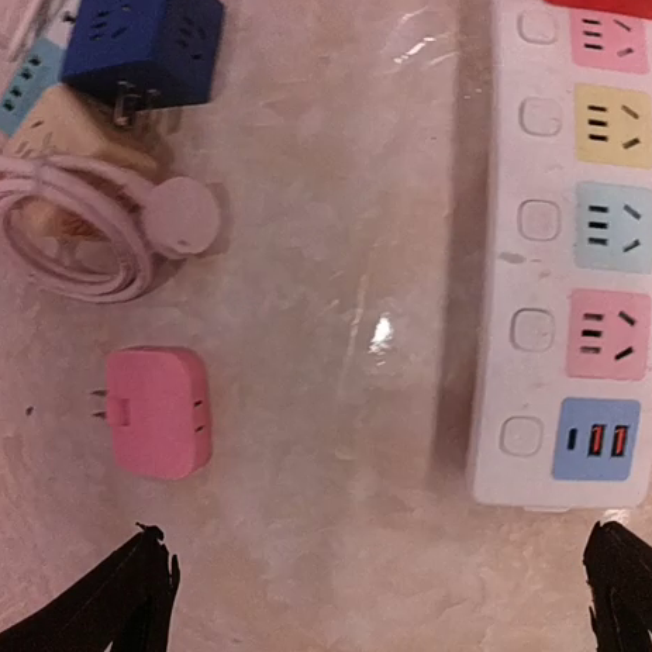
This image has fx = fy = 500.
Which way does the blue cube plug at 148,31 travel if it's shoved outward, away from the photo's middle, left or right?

Left

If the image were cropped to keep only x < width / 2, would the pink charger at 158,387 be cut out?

No

